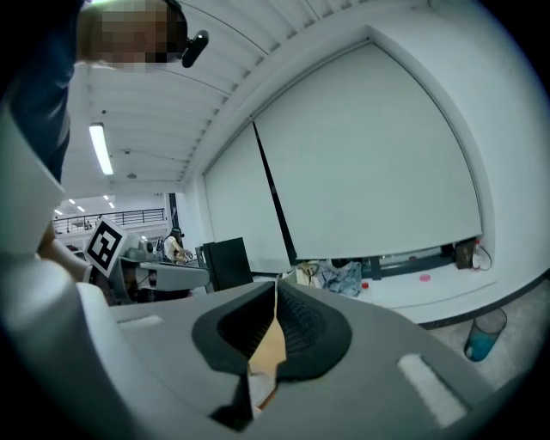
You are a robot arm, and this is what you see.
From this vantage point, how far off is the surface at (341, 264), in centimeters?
Roughly 115.4 cm.
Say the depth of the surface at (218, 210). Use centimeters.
234.7 cm.
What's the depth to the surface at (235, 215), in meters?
Roughly 1.983 m from the viewpoint.
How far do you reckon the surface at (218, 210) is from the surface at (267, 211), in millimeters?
1279 mm or so.
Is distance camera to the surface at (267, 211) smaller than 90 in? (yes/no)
Yes.
